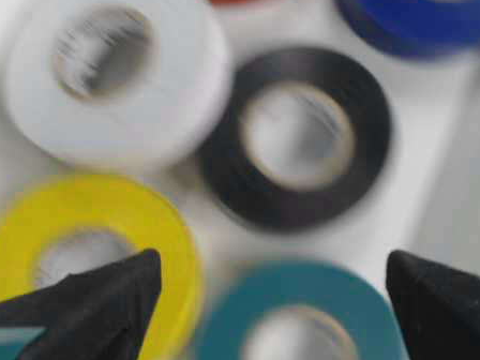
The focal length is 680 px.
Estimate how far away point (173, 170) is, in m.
0.254
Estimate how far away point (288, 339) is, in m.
0.245
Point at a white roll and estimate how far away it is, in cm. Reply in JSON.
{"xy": [114, 71], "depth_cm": 25.7}
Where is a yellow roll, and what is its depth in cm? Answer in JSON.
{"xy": [80, 253], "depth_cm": 24.6}
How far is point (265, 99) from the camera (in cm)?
25.0
